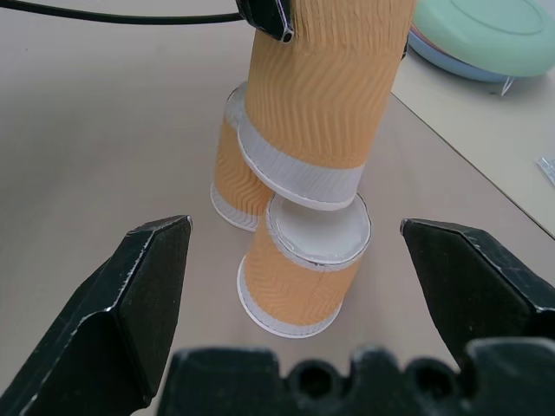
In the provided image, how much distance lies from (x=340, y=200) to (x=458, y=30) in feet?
1.10

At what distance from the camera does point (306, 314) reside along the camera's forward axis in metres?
0.18

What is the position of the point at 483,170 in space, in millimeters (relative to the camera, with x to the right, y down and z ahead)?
(192, -33, 308)

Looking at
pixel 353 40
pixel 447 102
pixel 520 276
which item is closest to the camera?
pixel 520 276

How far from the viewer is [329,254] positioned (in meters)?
0.14

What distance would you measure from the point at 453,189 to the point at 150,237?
0.923 feet

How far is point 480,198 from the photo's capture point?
287mm

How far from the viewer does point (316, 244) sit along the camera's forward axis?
0.475 feet

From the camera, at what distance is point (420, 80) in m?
0.38

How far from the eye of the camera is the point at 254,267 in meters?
0.18

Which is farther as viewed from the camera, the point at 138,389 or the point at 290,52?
the point at 290,52

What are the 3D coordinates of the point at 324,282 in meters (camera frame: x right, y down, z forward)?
(0.024, 0.035, 0.158)

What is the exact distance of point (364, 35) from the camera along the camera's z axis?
109mm

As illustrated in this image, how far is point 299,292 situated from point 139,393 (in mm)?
105

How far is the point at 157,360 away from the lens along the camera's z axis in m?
0.07

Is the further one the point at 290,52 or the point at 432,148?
the point at 432,148

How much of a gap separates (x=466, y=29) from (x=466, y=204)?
216 millimetres

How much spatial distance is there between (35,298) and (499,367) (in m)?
0.22

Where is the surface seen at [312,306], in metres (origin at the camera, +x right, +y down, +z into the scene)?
(0.020, 0.051, 0.175)

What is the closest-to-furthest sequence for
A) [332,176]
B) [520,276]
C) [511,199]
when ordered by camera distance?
1. [520,276]
2. [332,176]
3. [511,199]

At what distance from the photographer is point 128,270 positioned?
0.06 metres

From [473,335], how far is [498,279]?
0.050ft

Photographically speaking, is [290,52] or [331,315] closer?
[290,52]
